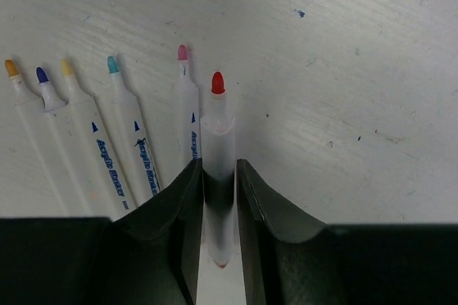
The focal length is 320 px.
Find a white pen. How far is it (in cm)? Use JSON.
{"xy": [136, 153], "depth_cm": 16.1}
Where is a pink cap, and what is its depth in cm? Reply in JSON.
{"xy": [181, 51], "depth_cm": 14.6}
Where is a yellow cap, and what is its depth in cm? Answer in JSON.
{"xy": [11, 67], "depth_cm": 15.0}
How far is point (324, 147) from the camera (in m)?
0.158
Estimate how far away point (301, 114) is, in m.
0.154
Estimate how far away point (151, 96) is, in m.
0.155
